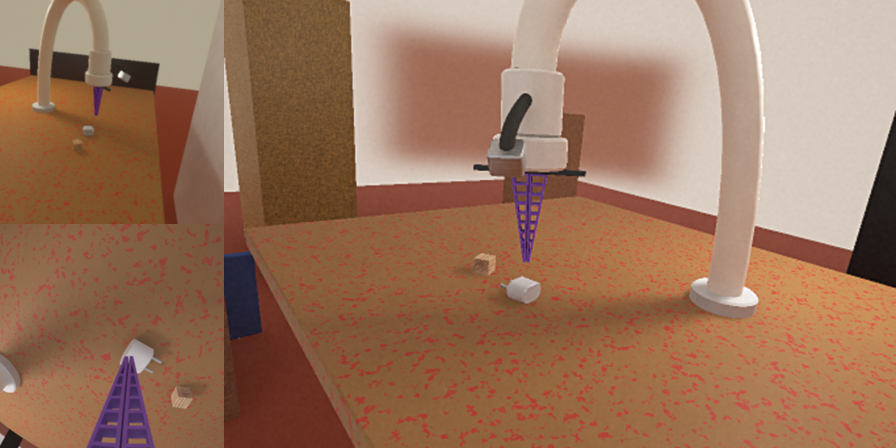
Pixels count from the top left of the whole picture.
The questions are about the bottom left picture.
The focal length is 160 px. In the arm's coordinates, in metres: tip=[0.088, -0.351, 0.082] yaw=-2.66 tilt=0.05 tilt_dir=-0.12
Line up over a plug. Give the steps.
Plug: pixel (140, 355)
Where the gripper would land: (134, 331)
Offset right in the picture ~ 0.009 m
Offset up in the picture ~ -0.020 m
Picture right, in the arm's axes = (cos(yaw), sin(yaw)) = (cos(-2.66), sin(-2.66)) = (-0.886, -0.463)
Picture up, in the arm's axes = (-sin(yaw), cos(yaw)) = (0.463, -0.886)
Move = offset right * picture right + offset up * picture up = 0.009 * (-0.886, -0.463) + (-0.020) * (0.463, -0.886) = (-0.017, 0.014) m
New position = tip + move = (0.088, -0.351) + (-0.017, 0.014) = (0.071, -0.337) m
Distance to move = sqrt((-0.017)**2 + 0.014**2) = 0.022 m
Lined up already (within 0.02 m)? 0.022 >= 0.02, so no
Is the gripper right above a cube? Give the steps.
Cube: pixel (181, 397)
Where the gripper would land: (134, 331)
Offset right in the picture ~ 0.067 m
Offset up in the picture ~ -0.092 m
Picture right, in the arm's axes = (cos(yaw), sin(yaw)) = (cos(-2.66), sin(-2.66)) = (-0.886, -0.463)
Picture up, in the arm's axes = (-sin(yaw), cos(yaw)) = (0.463, -0.886)
Move = offset right * picture right + offset up * picture up = 0.067 * (-0.886, -0.463) + (-0.092) * (0.463, -0.886) = (-0.102, 0.050) m
New position = tip + move = (0.088, -0.351) + (-0.102, 0.050) = (-0.014, -0.301) m
Distance to move = sqrt((-0.102)**2 + 0.050**2) = 0.114 m
Lined up (within 0.02 m)? 0.114 >= 0.02, so no
